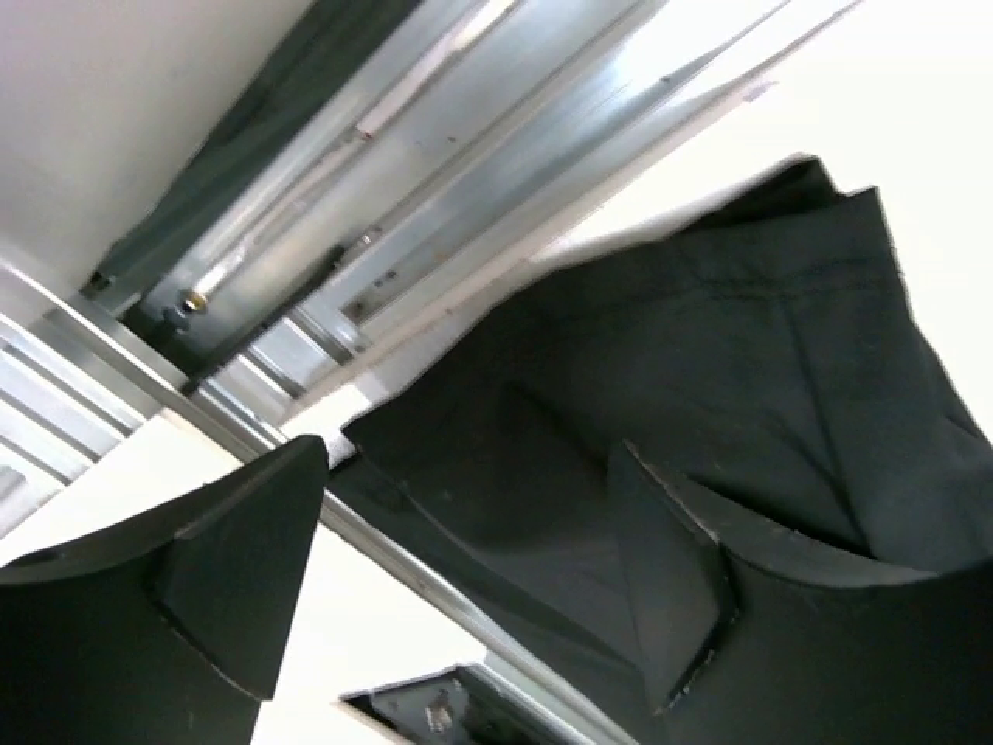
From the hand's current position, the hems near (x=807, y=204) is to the right.
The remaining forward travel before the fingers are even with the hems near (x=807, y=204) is 45 millimeters.
